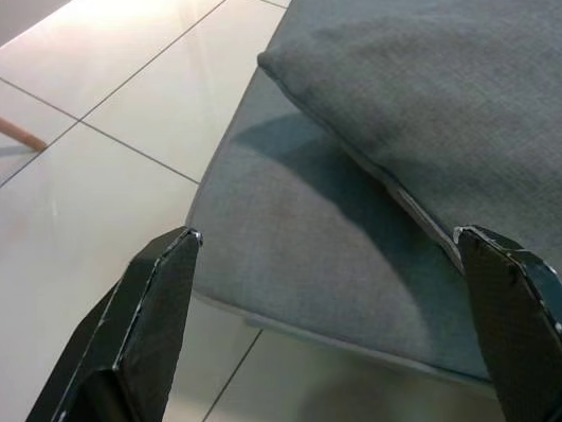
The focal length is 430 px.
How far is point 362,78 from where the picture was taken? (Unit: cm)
~25.8 cm
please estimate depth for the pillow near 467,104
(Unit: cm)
~23.8 cm
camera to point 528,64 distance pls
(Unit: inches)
~9.4 in
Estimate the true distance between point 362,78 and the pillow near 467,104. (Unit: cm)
~6.3 cm
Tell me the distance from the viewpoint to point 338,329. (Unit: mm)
~300 mm
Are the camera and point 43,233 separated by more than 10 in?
Yep
